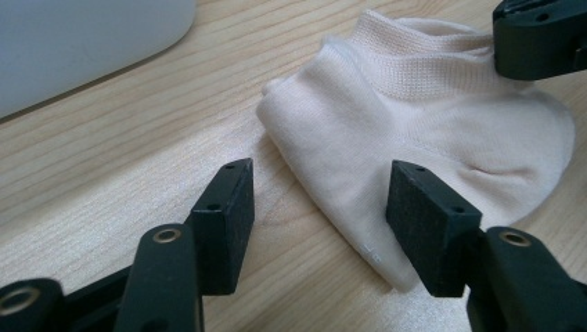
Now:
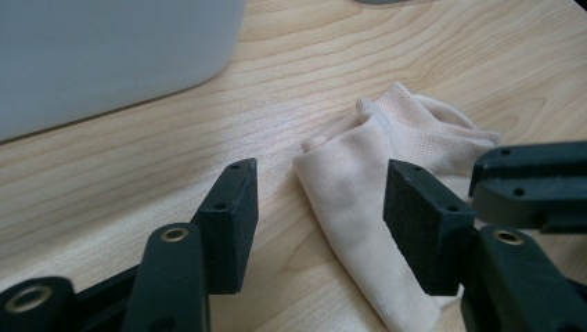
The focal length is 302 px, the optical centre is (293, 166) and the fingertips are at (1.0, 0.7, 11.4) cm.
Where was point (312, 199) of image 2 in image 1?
[280, 149]
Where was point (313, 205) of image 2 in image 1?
[283, 154]
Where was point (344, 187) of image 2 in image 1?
[310, 129]
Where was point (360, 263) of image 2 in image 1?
[342, 211]
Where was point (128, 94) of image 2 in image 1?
[87, 68]
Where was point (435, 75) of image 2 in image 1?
[438, 1]
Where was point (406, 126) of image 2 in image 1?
[384, 55]
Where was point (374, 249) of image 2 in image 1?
[357, 193]
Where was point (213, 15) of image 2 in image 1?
out of view
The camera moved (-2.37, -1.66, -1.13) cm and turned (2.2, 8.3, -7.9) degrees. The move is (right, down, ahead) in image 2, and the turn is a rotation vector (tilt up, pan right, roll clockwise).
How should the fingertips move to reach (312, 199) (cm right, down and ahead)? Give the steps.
Match in image 1: (280, 149)
Lens distortion: small
Without the rotation = (280, 149) rotated by (-2.2, -8.3, 7.9) degrees = (237, 156)
Parallax in x = 237 − 312 = -75 px
Pixels from centre = 237 − 293 = -56 px
Depth = (focal length × move right − pixels from centre × move ahead) / parallax = (302 × (-2.37) − (-56) × (-1.13)) / (-75) = (-715.74 − 63.28) / (-75) = -779.02 / (-75) = 10.4 cm
Right of the camera = (x − centre x) × depth / focal length = (312 − 293) × 10.4 / 302 = 0.7 cm
Down from the camera = (y − centre y) × depth / focal length = (199 − 166) × 10.4 / 302 = 1.1 cm
From the fingertips = (right, down, depth) − fingertips = (0.7, 1.1, 10.4) − (1.0, 0.7, 11.4) = (-0.3, 0.4, -1.0) cm
Would the fingertips close on that exact spot? yes
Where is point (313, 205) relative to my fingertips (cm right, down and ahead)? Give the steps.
Match in image 1: (283, 154)
Lens distortion: small
Without the rotation = (283, 154) rotated by (-2.2, -8.3, 7.9) degrees = (240, 161)
Parallax in x = 240 − 313 = -73 px
Pixels from centre = 240 − 293 = -53 px
Depth = (focal length × move right − pixels from centre × move ahead) / parallax = (302 × (-2.37) − (-53) × (-1.13)) / (-73) = (-715.74 − 59.89) / (-73) = -775.63 / (-73) = 10.6 cm
Right of the camera = (x − centre x) × depth / focal length = (313 − 293) × 10.6 / 302 = 0.7 cm
Down from the camera = (y − centre y) × depth / focal length = (205 − 166) × 10.6 / 302 = 1.4 cm
From the fingertips = (right, down, depth) − fingertips = (0.7, 1.4, 10.6) − (1.0, 0.7, 11.4) = (-0.3, 0.7, -0.8) cm
Would the fingertips close on that exact spot? yes
